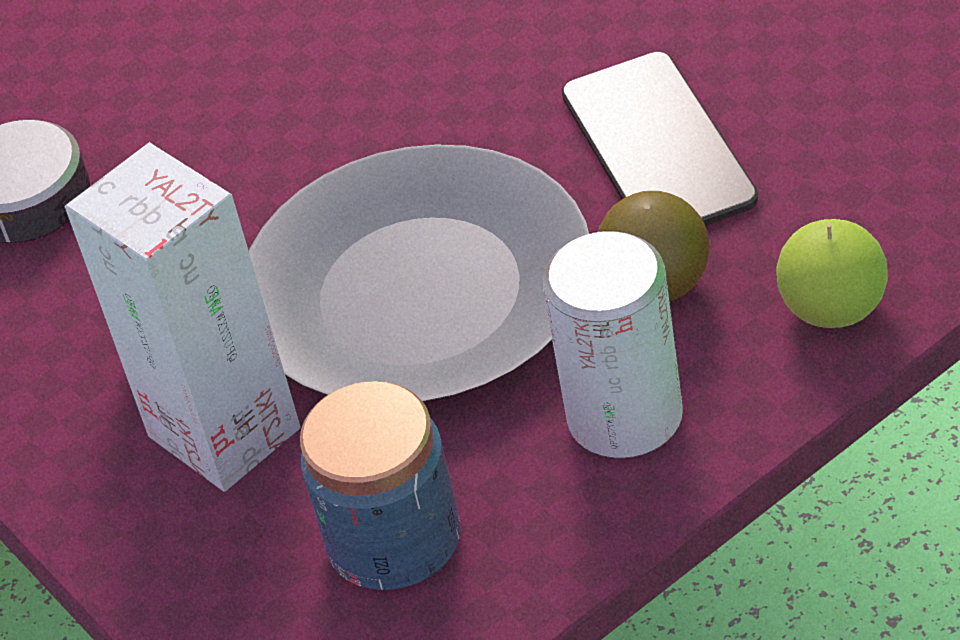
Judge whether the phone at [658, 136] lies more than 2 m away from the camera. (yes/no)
No
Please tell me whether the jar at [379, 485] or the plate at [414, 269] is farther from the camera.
The plate
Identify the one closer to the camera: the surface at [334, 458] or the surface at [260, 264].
The surface at [334, 458]
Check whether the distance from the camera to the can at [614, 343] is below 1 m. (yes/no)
No
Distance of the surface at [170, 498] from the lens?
1.46 m
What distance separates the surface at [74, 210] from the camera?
1.35 m
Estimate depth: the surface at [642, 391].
1.39 m
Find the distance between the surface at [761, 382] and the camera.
1.46 m
